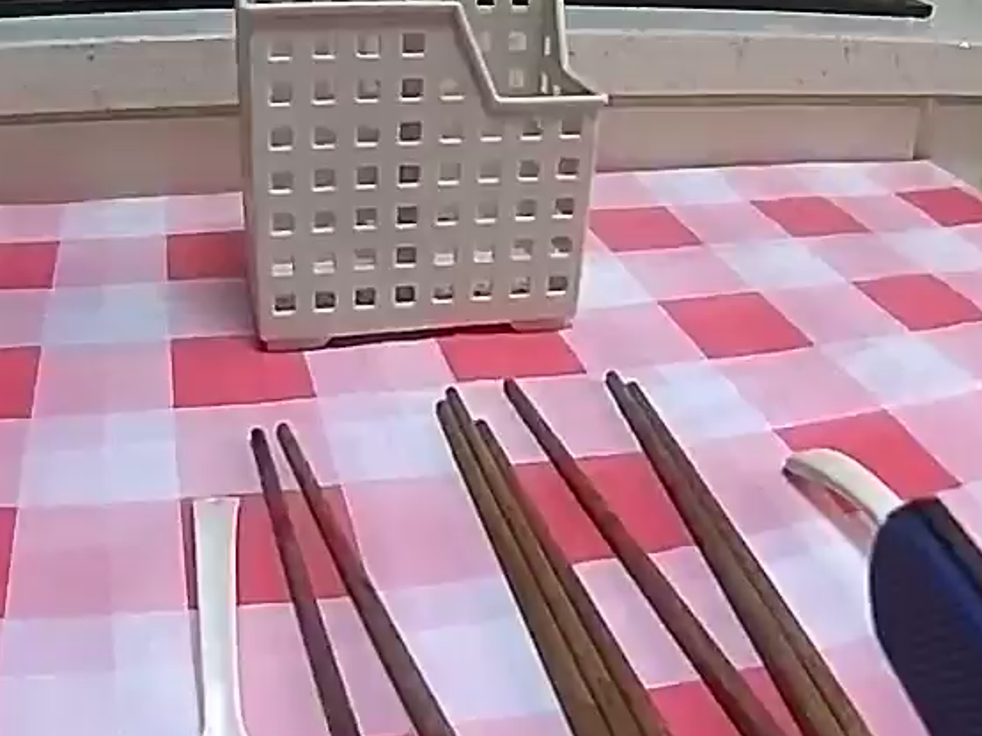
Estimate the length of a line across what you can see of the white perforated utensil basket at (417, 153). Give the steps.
True size ≈ 14.5 cm
Edges: (244, 162), (598, 136)
Size in pixels = √((598 - 244)² + (162 - 136)²) = 355 px
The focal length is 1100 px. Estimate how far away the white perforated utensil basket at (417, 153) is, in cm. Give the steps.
Distance from the camera = focal length × true size / size in pixels = 1100 × 14.5 / 355 = 44.9 cm
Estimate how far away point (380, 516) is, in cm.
35.5
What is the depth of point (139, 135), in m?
0.596
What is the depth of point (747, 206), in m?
0.629
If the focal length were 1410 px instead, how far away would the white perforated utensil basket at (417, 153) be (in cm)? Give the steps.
Distance from the camera = focal length × true size / size in pixels = 1410 × 14.5 / 355 = 57.6 cm
